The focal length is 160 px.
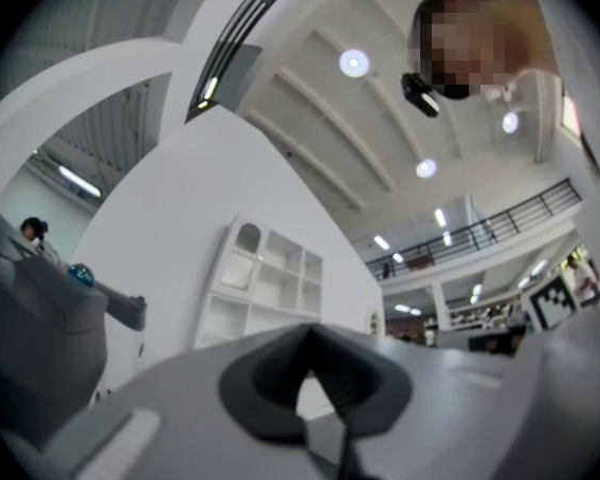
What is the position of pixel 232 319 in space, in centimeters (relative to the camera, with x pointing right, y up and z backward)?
(-51.9, -60.2, -108.2)

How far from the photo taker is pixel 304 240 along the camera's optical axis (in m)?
1.935

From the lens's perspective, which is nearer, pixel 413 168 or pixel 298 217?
pixel 298 217

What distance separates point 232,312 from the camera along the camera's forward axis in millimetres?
1108

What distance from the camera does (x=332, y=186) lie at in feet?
19.309

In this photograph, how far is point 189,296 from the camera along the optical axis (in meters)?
0.962

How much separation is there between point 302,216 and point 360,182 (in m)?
4.749

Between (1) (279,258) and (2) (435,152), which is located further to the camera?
(2) (435,152)

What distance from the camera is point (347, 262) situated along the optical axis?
7.859 ft

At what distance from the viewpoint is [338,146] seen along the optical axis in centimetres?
474.3

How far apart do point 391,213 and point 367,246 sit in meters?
1.823

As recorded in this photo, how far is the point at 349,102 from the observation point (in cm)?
364.7

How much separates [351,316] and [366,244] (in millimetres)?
5157

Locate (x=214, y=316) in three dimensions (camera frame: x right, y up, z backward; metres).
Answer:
(-0.626, -0.550, -1.011)

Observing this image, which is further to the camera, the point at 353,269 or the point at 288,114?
the point at 288,114

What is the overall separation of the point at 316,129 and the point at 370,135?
1.749 meters

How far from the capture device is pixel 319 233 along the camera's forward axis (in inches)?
86.35

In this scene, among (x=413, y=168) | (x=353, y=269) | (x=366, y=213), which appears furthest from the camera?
(x=366, y=213)

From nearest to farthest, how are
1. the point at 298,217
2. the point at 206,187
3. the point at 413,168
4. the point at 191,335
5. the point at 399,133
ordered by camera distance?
1. the point at 191,335
2. the point at 206,187
3. the point at 298,217
4. the point at 399,133
5. the point at 413,168

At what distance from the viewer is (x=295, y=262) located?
1513 millimetres

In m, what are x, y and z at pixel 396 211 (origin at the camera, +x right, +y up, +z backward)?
(3.650, 1.096, -5.431)

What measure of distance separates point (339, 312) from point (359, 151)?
16.793 ft

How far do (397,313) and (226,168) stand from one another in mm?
8258
